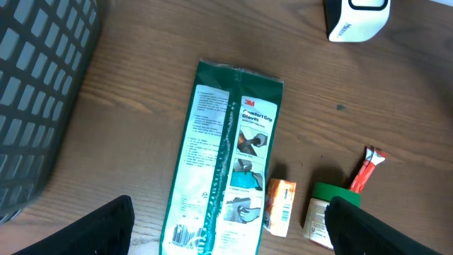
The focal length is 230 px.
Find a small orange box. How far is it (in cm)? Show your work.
Position in the image: (280, 193)
Endpoints: (272, 234), (283, 180)
Size in the image = √((283 - 272)² + (234 - 180)²) = 55 px
Real size ≈ 7.5 cm
Distance from the camera = focal length × real size / size in the image = 230 × 7.5 / 55 = 31.4 cm
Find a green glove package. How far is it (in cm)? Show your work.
Position in the image: (213, 222)
Endpoints: (178, 156), (266, 172)
Size in the image = √((266 - 178)² + (172 - 156)²) = 89 px
Real size ≈ 13.1 cm
Distance from the camera = focal length × real size / size in the image = 230 × 13.1 / 89 = 33.9 cm
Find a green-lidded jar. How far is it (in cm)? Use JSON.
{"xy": [326, 191], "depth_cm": 34.7}
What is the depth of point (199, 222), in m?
0.309
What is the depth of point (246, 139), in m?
0.332
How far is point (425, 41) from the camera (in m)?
0.460
